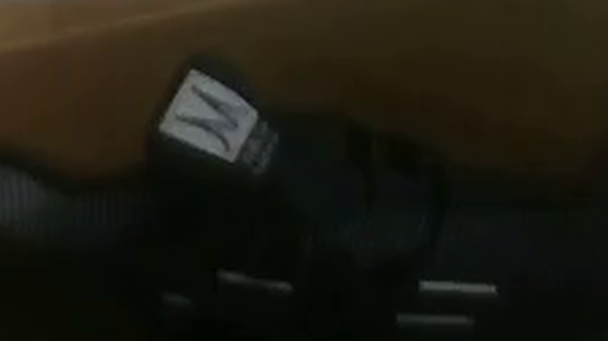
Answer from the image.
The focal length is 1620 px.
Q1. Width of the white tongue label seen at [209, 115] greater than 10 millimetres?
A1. yes

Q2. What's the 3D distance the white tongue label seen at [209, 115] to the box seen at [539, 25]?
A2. approximately 121 millimetres

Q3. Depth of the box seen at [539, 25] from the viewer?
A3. approximately 583 millimetres

